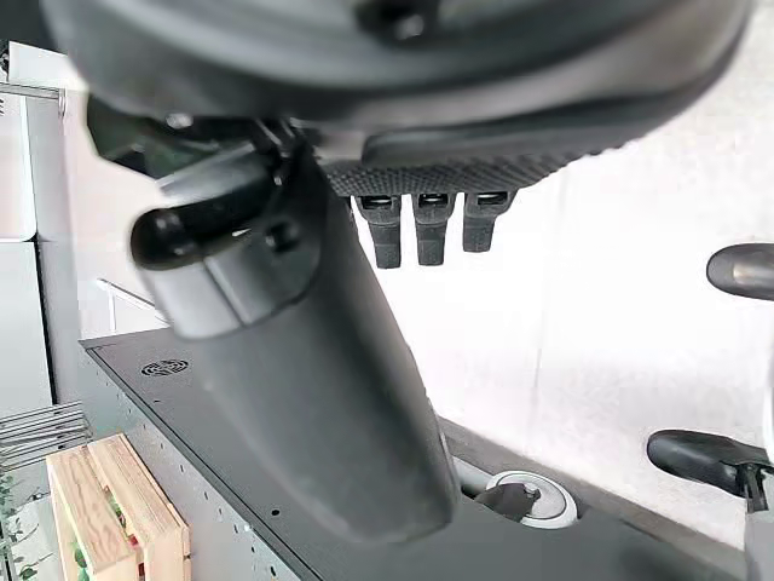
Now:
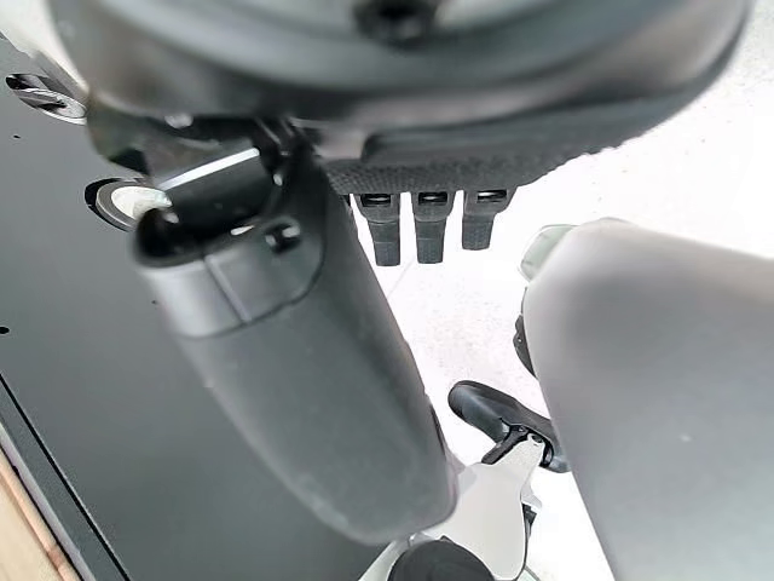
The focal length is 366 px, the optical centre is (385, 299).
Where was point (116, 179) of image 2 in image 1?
hidden
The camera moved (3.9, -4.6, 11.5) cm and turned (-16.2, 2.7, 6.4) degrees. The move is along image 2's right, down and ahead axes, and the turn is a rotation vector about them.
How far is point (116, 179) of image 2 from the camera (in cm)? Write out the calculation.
In image 1: hidden, so can't triangulate
Depth ≈ 72.5 cm
